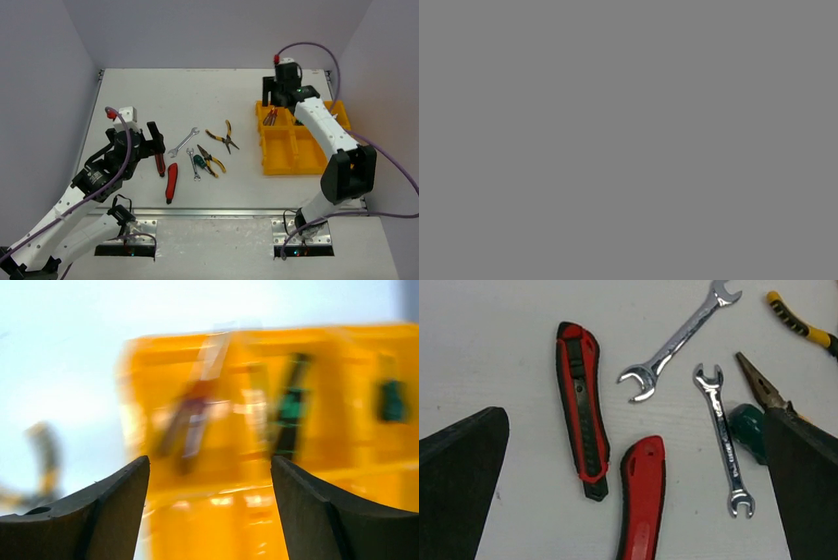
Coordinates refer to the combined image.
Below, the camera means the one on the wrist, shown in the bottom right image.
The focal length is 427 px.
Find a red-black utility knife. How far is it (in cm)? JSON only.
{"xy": [581, 408], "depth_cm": 36.5}
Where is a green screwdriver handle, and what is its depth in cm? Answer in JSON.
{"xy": [748, 432], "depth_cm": 38.2}
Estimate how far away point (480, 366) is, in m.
0.373
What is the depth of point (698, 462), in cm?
39.3
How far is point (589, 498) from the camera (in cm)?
36.4
